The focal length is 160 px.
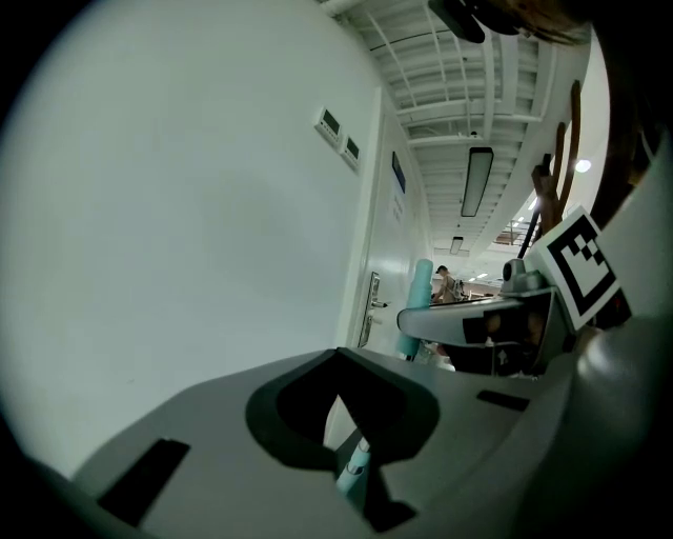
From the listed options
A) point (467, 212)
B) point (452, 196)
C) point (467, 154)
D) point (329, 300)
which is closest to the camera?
point (329, 300)

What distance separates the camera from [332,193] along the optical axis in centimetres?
39.9

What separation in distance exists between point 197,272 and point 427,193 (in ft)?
9.192

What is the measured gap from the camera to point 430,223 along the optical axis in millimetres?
2973

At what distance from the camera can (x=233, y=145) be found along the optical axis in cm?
18.8

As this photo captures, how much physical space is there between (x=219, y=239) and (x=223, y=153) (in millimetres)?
135

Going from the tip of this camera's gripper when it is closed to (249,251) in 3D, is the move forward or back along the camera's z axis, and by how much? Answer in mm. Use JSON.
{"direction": "forward", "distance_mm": 134}

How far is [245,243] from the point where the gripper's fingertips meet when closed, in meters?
0.222

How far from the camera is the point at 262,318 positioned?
0.897 feet

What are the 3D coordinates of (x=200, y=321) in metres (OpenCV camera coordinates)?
(-0.199, 0.077, 0.184)

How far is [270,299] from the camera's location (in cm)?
28.6

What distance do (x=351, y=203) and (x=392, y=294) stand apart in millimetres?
666

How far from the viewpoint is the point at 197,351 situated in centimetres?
17.7

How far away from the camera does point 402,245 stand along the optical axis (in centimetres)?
102.4

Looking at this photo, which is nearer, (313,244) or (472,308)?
(472,308)

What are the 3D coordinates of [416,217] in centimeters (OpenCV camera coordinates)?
(80.1, -51.7, 143.8)

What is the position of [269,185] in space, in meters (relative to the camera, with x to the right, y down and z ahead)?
(-0.120, -0.151, 0.255)

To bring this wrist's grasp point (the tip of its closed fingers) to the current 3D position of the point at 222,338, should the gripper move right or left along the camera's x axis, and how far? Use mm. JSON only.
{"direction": "left", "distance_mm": 192}

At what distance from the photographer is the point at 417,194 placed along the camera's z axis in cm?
144.8

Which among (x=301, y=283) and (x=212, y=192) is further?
(x=301, y=283)

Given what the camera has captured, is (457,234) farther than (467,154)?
Yes

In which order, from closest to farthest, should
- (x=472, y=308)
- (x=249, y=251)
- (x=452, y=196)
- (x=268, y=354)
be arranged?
(x=472, y=308), (x=249, y=251), (x=268, y=354), (x=452, y=196)

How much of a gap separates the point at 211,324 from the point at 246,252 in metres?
0.128

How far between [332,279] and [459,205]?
2.898 m

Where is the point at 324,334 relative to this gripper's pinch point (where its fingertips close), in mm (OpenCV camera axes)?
(-42, 134, 328)

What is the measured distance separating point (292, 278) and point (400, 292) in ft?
3.178

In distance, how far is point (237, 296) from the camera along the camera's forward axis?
0.761 ft
